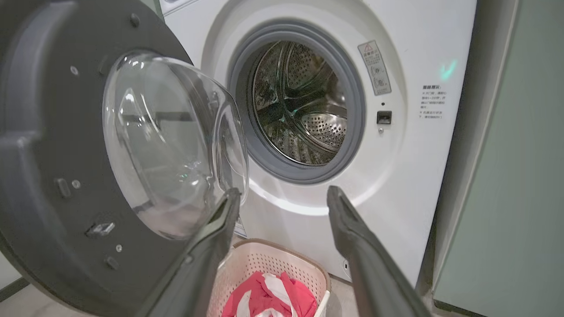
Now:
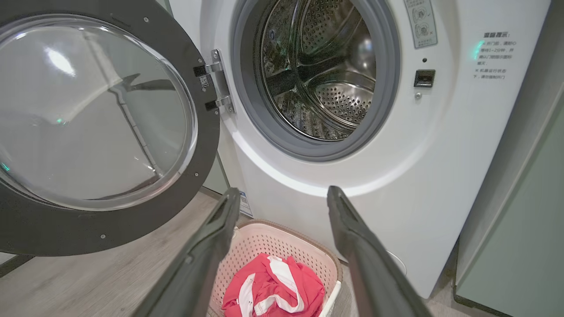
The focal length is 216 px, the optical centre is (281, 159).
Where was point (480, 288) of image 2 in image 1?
[451, 291]
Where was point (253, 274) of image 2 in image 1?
[249, 291]
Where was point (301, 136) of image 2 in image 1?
[289, 161]
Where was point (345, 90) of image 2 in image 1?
[327, 118]
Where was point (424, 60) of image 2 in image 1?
[382, 103]
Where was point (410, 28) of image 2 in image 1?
[370, 80]
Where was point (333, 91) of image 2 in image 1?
[317, 120]
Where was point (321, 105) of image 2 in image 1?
[307, 133]
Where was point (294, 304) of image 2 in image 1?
[288, 316]
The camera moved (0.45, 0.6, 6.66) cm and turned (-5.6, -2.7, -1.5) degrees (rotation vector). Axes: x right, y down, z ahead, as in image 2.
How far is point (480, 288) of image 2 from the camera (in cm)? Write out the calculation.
Same point in image 1: (451, 291)
Lens distortion: too large to triangulate
Depth: about 37.6 cm
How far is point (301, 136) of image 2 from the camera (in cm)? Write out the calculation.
Same point in image 1: (289, 161)
Lens distortion: small
With the camera's turn undone = (289, 161) rotated by (5.6, 2.7, 1.5) degrees = (299, 140)
Shift in y = 140 - 136 = 4 px, too small to triangulate
Depth: about 53.0 cm
